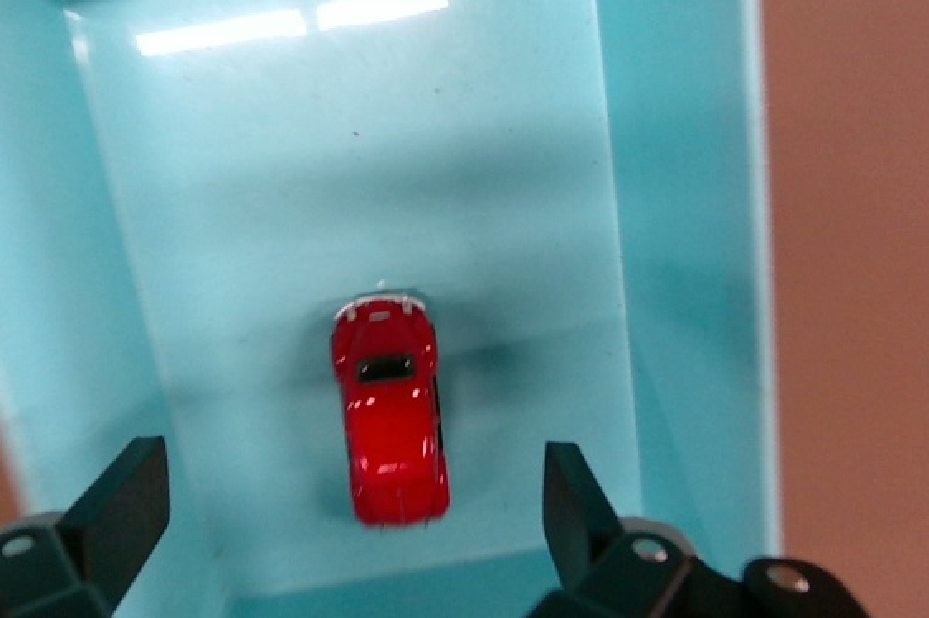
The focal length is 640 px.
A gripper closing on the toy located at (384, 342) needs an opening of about 3.9cm.
